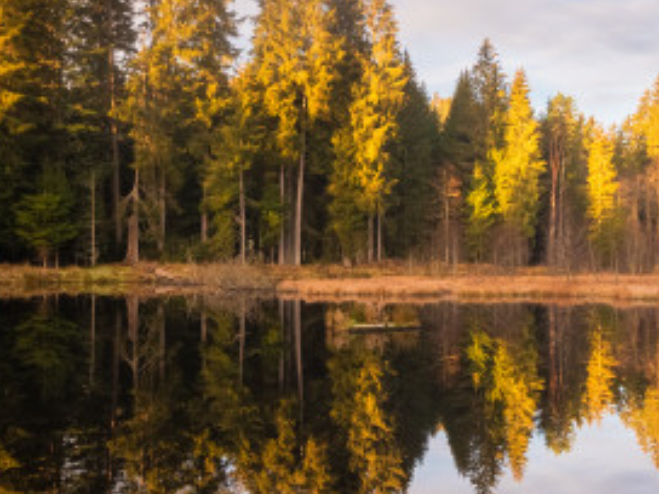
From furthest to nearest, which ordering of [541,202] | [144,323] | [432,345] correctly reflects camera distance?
[541,202]
[144,323]
[432,345]

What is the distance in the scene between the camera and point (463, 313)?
111 feet

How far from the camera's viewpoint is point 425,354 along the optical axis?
21175 mm

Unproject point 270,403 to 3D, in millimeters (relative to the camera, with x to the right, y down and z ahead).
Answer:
(-1015, 2835, 14811)

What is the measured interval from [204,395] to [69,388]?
8.79ft

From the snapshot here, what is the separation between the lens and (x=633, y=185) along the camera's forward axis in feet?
230

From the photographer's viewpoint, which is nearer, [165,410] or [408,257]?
[165,410]

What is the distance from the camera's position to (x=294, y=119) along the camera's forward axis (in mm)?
48006

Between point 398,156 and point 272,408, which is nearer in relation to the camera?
point 272,408

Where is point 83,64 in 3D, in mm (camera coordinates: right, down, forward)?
(-13511, -10260, 49181)

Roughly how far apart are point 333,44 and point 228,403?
3836cm

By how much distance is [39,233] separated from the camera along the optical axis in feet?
145

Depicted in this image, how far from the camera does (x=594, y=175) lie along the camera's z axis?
67840mm

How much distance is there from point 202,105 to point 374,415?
36660 mm

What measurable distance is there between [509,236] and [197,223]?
73.1 ft

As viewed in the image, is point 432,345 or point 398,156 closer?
point 432,345

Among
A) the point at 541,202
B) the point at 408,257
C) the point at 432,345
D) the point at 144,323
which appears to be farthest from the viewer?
the point at 541,202

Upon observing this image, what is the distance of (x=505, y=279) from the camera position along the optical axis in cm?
4666

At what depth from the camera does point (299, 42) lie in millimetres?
49614

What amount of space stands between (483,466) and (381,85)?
136 ft

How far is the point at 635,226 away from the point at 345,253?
2631 cm

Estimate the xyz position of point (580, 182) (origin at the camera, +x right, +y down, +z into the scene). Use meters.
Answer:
(22.70, -5.86, 70.45)

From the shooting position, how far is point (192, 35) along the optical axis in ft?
158
